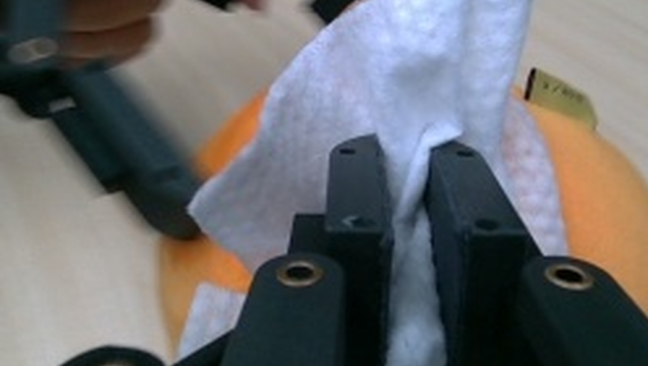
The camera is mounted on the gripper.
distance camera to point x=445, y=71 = 10 centimetres
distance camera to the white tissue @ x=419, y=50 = 10 centimetres
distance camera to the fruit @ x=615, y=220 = 11 centimetres
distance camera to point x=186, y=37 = 34 centimetres
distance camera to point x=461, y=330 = 8 centimetres
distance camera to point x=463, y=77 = 11 centimetres
